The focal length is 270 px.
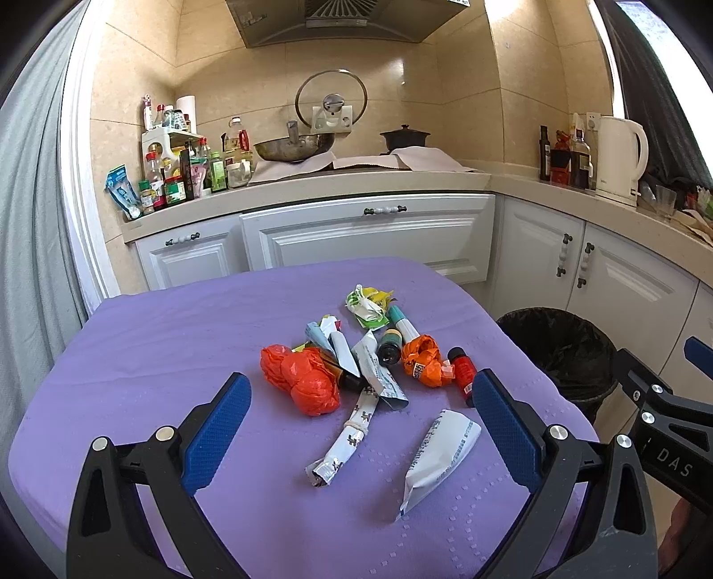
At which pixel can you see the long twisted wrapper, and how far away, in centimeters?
(351,434), 19.9 centimeters

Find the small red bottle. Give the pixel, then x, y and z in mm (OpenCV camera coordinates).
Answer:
[463,369], at (100, 68, 244)

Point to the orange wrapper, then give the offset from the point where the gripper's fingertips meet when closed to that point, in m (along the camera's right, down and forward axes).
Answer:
(424, 361), offset (0.060, 0.024, 0.118)

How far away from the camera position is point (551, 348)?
0.484 metres

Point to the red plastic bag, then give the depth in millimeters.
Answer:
(301, 379), 225 millimeters

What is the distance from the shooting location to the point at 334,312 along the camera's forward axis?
1.276 ft

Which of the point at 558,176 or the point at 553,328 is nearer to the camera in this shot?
the point at 553,328

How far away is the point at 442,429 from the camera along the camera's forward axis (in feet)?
0.623

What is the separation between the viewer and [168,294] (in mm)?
471

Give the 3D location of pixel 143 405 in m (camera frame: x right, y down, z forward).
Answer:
(-0.250, 0.123, 0.224)

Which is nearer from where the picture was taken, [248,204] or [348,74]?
[248,204]

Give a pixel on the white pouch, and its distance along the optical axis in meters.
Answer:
[439,454], 0.168 meters

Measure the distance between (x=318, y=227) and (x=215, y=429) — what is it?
2.221 feet

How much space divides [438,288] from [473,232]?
19.20 inches

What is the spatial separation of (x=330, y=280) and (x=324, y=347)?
23.8 centimetres

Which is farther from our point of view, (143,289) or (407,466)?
(143,289)

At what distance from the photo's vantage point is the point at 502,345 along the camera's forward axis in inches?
11.57

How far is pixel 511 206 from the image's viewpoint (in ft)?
2.410

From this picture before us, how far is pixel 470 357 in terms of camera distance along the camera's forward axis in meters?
0.284

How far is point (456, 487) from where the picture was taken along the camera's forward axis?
159 mm

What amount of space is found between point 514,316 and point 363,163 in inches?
23.39

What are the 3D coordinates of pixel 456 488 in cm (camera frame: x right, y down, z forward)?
(7.2, 14.0, 15.8)

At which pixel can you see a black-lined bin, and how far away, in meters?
(556, 343), 0.476 meters
